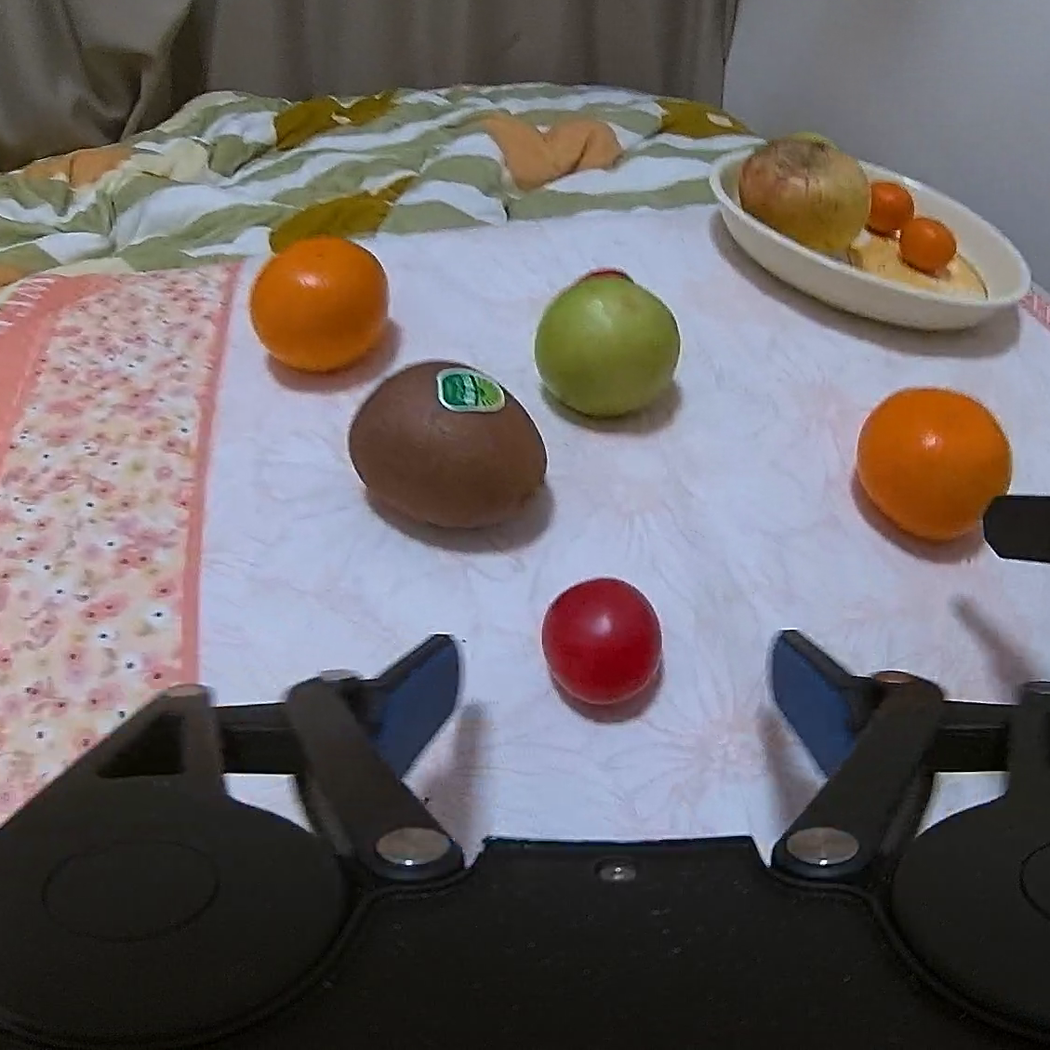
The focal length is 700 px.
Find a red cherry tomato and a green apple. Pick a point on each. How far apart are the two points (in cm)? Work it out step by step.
Red cherry tomato: pixel (601, 639), depth ≈ 16.6 cm
Green apple: pixel (607, 346), depth ≈ 23.6 cm
Offset in the image plane ≈ 8.5 cm
Depth offset = 23.6 - 16.6 = 7.0 cm
Total distance = √(offset in the image plane² + depth offset²) = √(8.5² + 7.0²) = 11.0 cm
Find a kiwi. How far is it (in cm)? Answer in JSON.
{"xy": [447, 444], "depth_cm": 19.5}
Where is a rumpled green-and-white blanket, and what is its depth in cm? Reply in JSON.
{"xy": [247, 167], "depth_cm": 85.7}
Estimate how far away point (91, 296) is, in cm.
29.4
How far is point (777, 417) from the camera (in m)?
0.275
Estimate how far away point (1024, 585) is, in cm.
22.7
